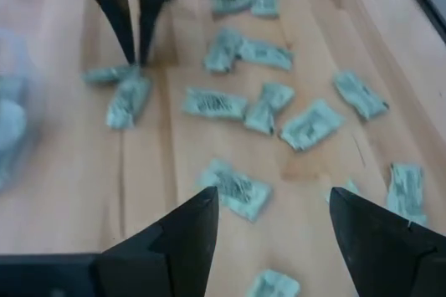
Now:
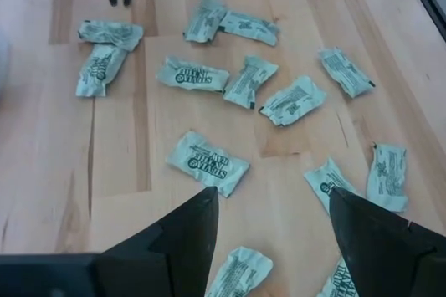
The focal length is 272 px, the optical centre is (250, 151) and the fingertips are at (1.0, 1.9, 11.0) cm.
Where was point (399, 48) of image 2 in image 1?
[409, 66]
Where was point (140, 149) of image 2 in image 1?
[168, 177]
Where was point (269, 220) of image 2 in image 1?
[293, 243]
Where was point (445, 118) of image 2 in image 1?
out of view
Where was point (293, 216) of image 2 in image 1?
[316, 238]
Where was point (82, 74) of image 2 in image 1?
[111, 107]
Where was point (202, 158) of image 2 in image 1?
[227, 184]
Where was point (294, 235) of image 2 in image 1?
[318, 257]
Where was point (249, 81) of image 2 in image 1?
[268, 107]
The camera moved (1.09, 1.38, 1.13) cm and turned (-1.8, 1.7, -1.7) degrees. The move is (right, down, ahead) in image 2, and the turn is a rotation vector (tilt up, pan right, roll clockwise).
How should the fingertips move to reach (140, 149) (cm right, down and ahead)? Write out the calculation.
In image 1: (168, 177)
Lens distortion: small
With the camera's turn undone = (168, 177) rotated by (1.8, -1.7, 1.7) degrees = (159, 166)
Parallax in x = 159 − 140 = 19 px
Pixels from centre = 159 − 250 = -91 px
Depth = (focal length × move right − pixels from centre × move ahead) ÷ parallax = (272 × 1.09 − (-91) × 1.13) ÷ 19 = (296.48 − (-102.83)) ÷ 19 = 399.31 ÷ 19 = 21.0 cm
Right of the camera = (x − centre x) × depth ÷ focal length = (140 − 250) × 21.0 ÷ 272 = -8.5 cm
Down from the camera = (y − centre y) × depth ÷ focal length = (149 − 151) × 21.0 ÷ 272 = -0.2 cm
Offset = (right, down, depth) − fingertips = (-8.5, -0.2, 21.0) − (1.0, 1.9, 11.0) = (-9.5, -2.1, 10.0) cm
Is that point where the fingertips would close? no
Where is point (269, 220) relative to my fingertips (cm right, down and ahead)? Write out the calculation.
In image 1: (293, 243)
Lens distortion: small
With the camera's turn undone = (293, 243) rotated by (1.8, -1.7, 1.7) degrees = (282, 234)
Parallax in y = 234 − 220 = 14 px
Pixels from centre = 234 − 151 = 83 px
Depth = (focal length × move down − pixels from centre × move ahead) ÷ parallax = (272 × 1.38 − 83 × 1.13) ÷ 14 = (375.36 − 93.79) ÷ 14 = 281.57 ÷ 14 = 20.1 cm
Right of the camera = (x − centre x) × depth ÷ focal length = (269 − 250) × 20.1 ÷ 272 = 1.4 cm
Down from the camera = (y − centre y) × depth ÷ focal length = (220 − 151) × 20.1 ÷ 272 = 5.1 cm
Offset = (right, down, depth) − fingertips = (1.4, 5.1, 20.1) − (1.0, 1.9, 11.0) = (0.4, 3.2, 9.1) cm
Is that point where the fingertips would close? no
